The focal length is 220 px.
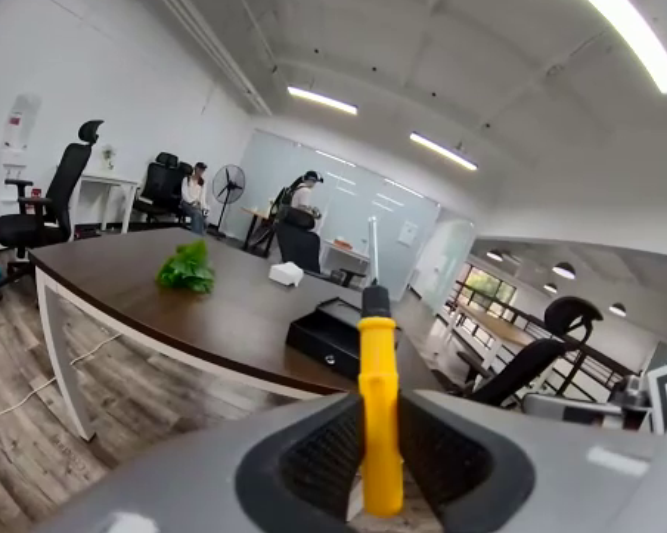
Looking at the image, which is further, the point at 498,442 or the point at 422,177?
the point at 422,177

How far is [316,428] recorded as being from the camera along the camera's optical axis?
0.225 feet

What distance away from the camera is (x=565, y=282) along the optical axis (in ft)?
9.81

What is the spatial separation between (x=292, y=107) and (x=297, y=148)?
961 millimetres

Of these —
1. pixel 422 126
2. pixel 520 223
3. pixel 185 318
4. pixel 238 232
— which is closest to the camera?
pixel 185 318

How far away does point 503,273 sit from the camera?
13.821 feet

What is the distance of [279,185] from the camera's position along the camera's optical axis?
14.200 ft

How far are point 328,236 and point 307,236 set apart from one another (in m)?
2.36

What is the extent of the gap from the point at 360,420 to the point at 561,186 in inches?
162.12

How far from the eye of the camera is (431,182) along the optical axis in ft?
13.38

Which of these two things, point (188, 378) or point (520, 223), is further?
point (520, 223)

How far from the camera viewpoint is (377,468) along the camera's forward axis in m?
0.09

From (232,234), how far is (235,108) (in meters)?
2.43

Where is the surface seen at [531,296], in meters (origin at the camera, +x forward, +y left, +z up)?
(3.678, -4.300, -0.582)

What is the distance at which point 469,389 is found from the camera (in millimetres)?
796

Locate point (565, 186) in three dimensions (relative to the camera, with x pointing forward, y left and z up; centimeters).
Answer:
(209.9, -325.8, 126.3)

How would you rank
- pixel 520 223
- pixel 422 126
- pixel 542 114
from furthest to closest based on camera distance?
pixel 422 126 → pixel 520 223 → pixel 542 114

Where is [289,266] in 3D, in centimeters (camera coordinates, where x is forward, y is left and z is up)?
(95.7, 18.6, 0.1)

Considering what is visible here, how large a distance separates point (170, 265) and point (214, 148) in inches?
169.05

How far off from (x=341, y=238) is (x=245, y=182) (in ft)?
7.41

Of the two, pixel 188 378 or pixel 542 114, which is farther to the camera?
pixel 542 114

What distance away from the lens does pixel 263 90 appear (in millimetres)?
3718

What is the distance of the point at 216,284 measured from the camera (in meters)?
0.66
